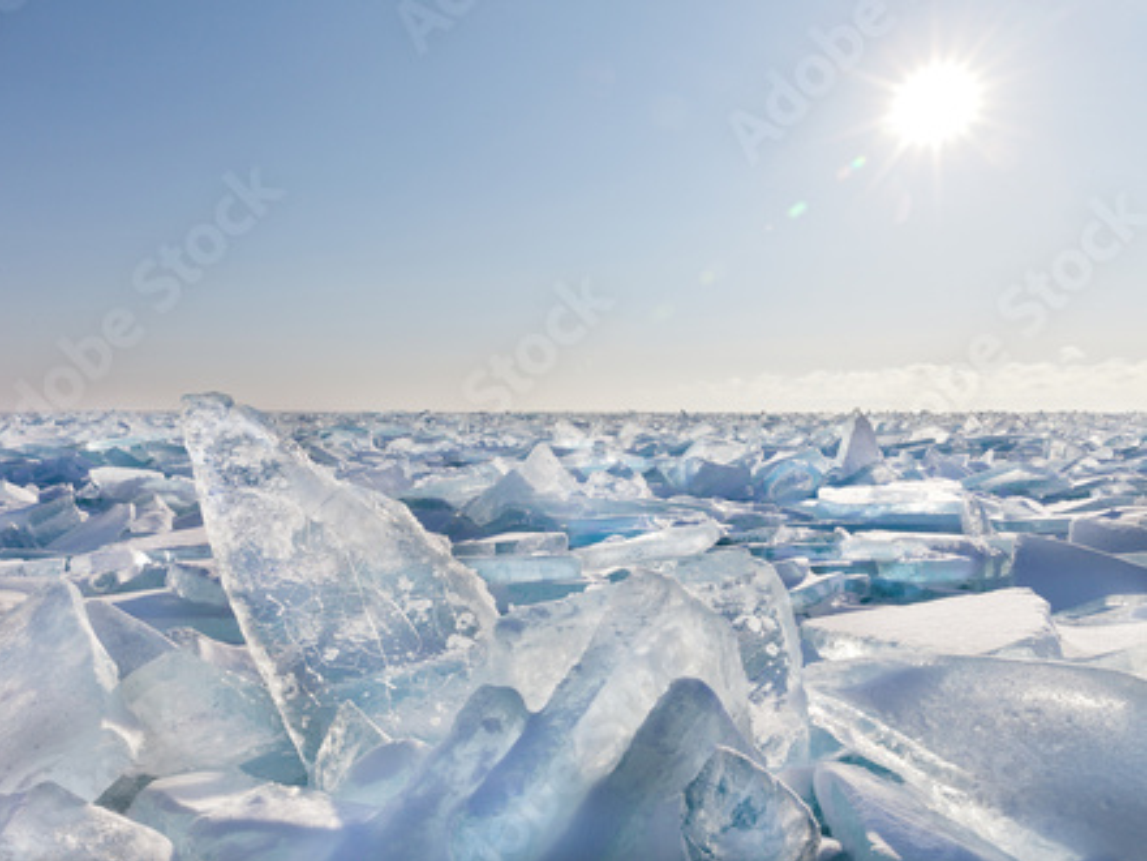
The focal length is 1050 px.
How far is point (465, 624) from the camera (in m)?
2.27
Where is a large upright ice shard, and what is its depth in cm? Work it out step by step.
Position in the image: (329, 580)
Edges: (186, 400), (441, 724)
Size in pixels = sqrt((441 - 186)^2 + (724 - 400)^2) = 412 px
Actual size ≈ 88.0 cm
Depth = focal length * actual size / size in pixels = 1050 * 88.0 / 412 = 224.3 cm
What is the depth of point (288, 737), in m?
2.08
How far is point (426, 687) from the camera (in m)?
2.08
